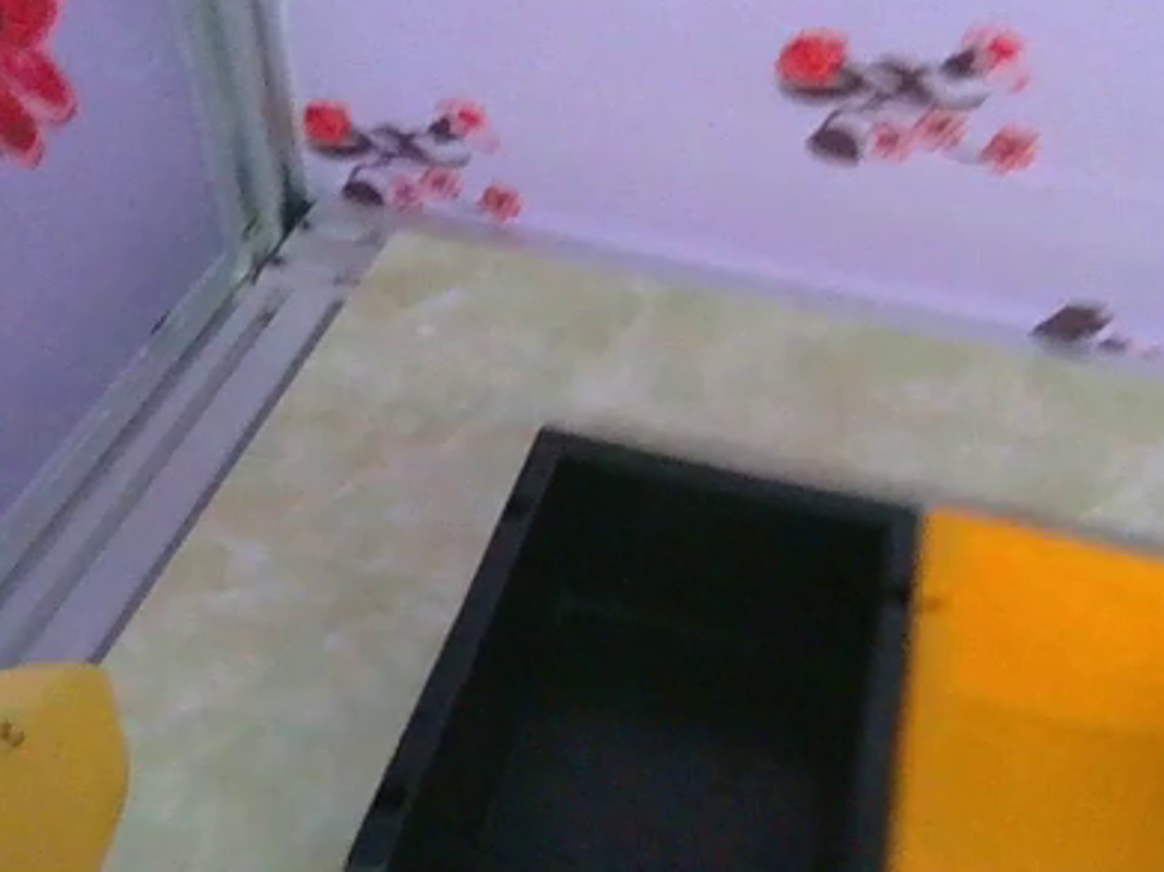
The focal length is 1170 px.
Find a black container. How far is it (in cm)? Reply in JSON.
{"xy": [635, 802], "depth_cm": 35.4}
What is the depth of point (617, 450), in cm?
36.0
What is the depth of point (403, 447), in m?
0.456
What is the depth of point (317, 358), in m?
0.489
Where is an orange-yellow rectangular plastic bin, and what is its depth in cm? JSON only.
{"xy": [1091, 852], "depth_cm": 35.2}
